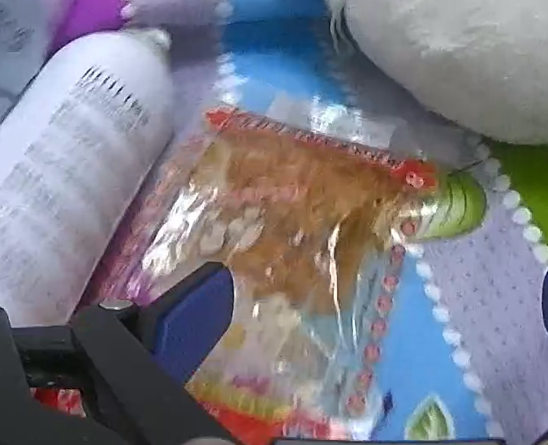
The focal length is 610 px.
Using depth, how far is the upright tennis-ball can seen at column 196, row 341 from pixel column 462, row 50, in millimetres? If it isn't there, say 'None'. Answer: None
